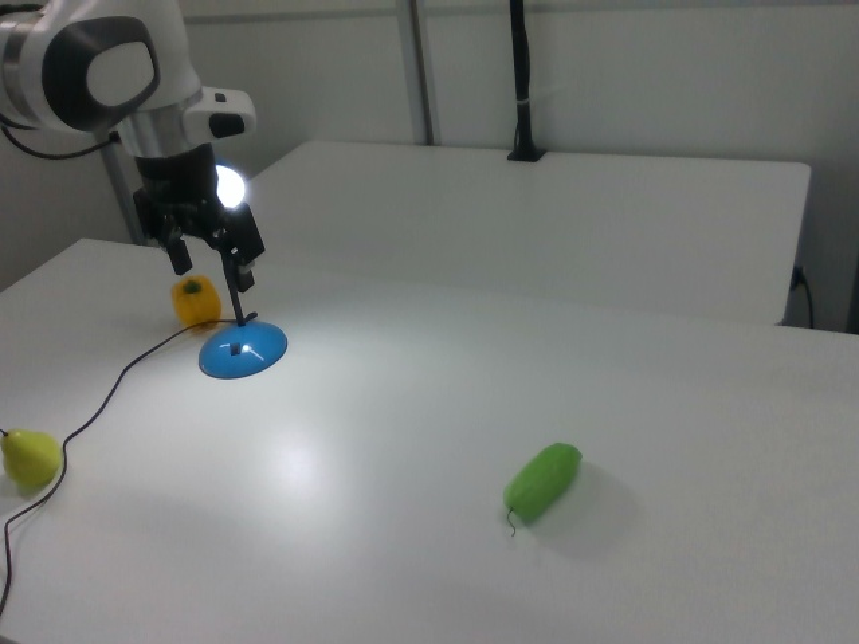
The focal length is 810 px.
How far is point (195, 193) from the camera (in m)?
0.809
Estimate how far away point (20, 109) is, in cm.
66.6
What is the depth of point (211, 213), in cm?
82.7
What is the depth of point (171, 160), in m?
0.792
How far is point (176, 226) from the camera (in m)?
0.866
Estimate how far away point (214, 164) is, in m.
0.822
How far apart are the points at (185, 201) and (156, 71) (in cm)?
14.1
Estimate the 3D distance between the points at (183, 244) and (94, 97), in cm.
27.6
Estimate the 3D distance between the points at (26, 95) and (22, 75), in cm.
1.6
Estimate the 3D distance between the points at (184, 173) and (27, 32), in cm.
18.9
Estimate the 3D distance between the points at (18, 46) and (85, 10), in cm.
6.0
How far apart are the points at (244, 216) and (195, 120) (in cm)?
10.8
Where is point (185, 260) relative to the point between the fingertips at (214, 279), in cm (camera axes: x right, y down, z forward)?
-3.6, -2.2, 1.6
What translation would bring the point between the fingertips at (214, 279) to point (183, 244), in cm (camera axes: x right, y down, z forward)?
-3.6, -4.0, 0.6
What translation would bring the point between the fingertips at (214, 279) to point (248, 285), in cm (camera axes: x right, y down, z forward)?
4.6, 0.7, -3.3
